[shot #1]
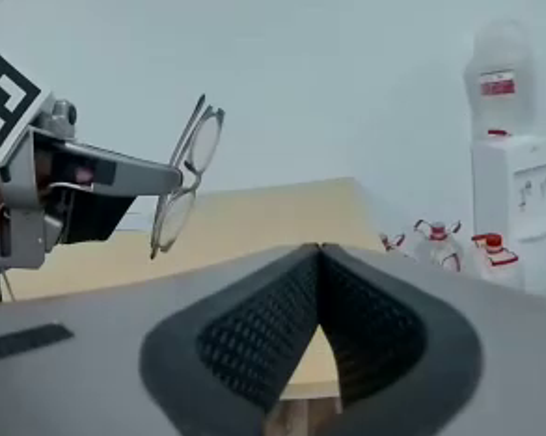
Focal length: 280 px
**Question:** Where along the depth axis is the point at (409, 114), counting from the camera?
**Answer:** Roughly 1126 mm.

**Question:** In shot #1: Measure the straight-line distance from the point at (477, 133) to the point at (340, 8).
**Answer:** My estimate is 900 mm.

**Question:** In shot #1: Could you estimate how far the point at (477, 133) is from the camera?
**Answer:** 1067 mm from the camera.

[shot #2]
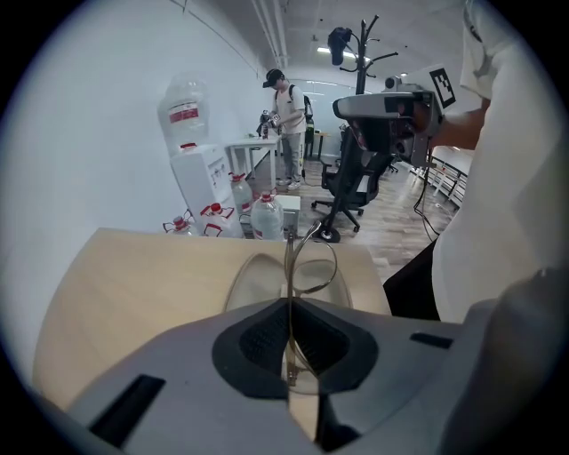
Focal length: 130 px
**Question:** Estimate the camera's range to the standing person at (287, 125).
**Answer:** Roughly 1504 mm.

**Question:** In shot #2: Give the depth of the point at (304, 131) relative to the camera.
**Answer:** 1588 mm, roughly.

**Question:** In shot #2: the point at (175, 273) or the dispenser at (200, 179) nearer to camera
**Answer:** Looks like the point at (175, 273).

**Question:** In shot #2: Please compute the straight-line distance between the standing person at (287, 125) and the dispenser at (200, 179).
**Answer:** Approximately 1372 mm.

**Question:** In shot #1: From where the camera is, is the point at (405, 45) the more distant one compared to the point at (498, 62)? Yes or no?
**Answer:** Yes

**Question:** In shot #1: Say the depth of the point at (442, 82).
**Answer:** 1044 mm, roughly.

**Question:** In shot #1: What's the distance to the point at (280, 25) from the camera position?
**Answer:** I'd say 1075 mm.

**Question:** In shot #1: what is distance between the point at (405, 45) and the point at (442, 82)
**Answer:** 257 mm or so.

